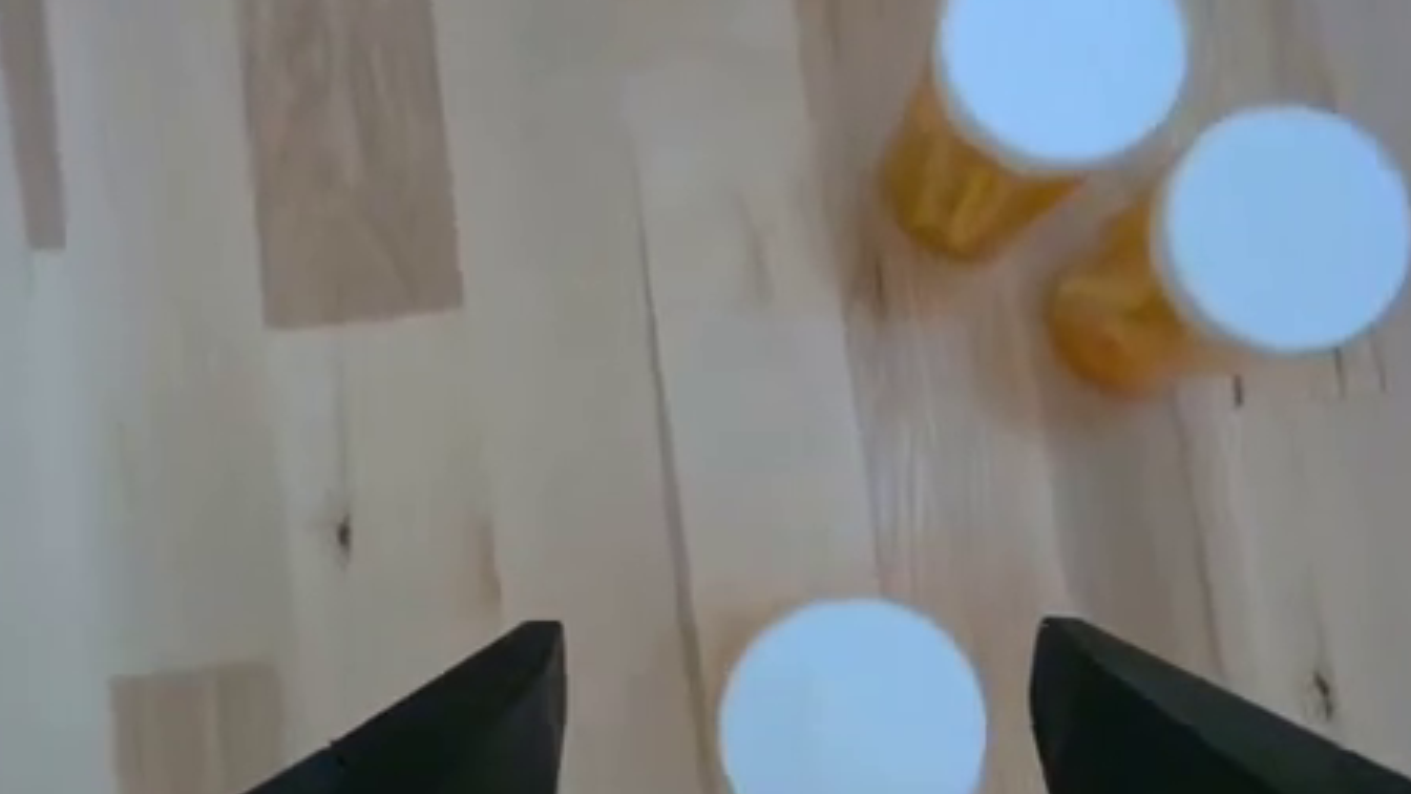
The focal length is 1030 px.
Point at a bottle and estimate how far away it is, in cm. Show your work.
Location: (1050, 89)
Edges: (942, 11), (1096, 165)
Size in pixels = √((1096 - 942)² + (165 - 11)²) = 218 px
Physical size ≈ 3.9 cm
Depth = focal length × physical size / size in pixels = 1030 × 3.9 / 218 = 18.4 cm
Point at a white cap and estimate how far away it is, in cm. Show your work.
Location: (855, 694)
Edges: (719, 732), (984, 732)
Size in pixels = 984 - 719 = 265 px
Physical size ≈ 4.5 cm
Depth = focal length × physical size / size in pixels = 1030 × 4.5 / 265 = 17.5 cm
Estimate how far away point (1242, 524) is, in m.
0.246
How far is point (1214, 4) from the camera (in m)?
0.255
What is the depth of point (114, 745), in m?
0.231
